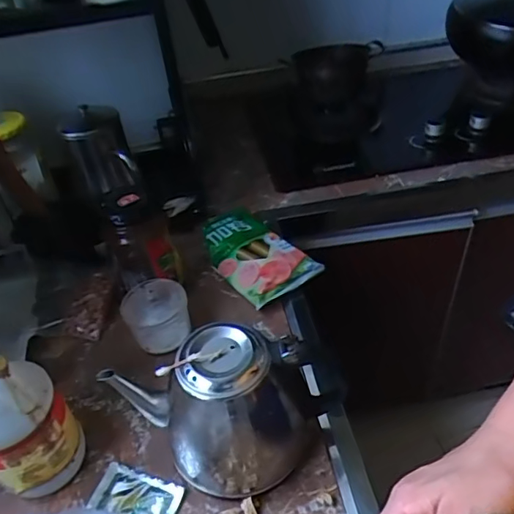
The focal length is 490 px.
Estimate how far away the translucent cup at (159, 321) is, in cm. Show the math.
Endpoints: (155, 278), (155, 354)
Actual span ≈ 9.7 cm
Apparent span = 354 − 278 = 76 px
Distance from the camera = focal length × actual span ÷ apparent span = 490 × 9.7 ÷ 76 = 62.5 cm
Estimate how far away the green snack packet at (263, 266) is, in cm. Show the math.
Endpoints: (214, 217), (294, 290)
Actual span ≈ 15.9 cm
Apparent span = √((294 − 214)² + (290 − 217)²) = 108 px
Distance from the camera = focal length × actual span ÷ apparent span = 490 × 15.9 ÷ 108 = 72.1 cm
